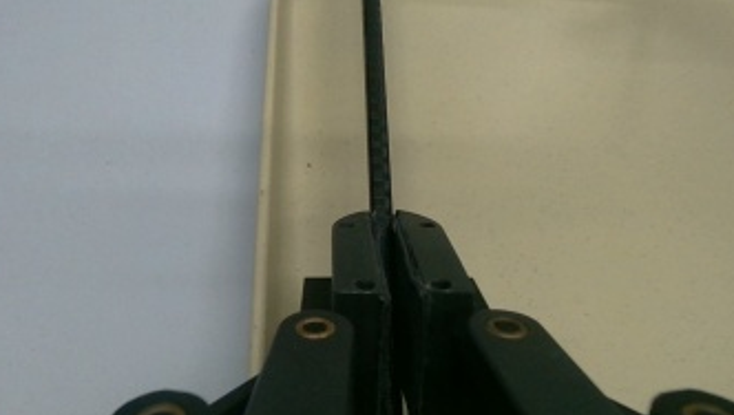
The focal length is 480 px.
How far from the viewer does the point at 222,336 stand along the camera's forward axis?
0.358ft

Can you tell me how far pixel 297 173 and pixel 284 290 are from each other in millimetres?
37

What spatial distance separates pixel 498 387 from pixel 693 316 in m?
0.098

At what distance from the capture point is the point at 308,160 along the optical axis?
14.2cm

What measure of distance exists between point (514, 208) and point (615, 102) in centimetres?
7.0

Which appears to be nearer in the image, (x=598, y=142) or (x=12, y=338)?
(x=12, y=338)

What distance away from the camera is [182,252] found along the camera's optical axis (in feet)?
0.394

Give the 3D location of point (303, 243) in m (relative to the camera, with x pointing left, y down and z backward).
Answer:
(0.017, 0.010, -0.126)

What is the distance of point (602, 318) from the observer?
0.412ft

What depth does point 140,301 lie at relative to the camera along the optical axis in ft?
0.364

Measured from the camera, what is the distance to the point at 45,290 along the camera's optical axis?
0.109m

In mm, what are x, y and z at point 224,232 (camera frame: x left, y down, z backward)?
(38, 7, -125)

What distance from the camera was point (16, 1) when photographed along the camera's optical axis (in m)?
0.169

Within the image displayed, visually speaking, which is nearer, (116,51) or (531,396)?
(531,396)

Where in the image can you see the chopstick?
(374, 93)

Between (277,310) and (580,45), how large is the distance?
0.530 ft

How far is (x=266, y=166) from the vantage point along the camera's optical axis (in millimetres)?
121

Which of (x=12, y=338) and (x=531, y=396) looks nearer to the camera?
(x=531, y=396)
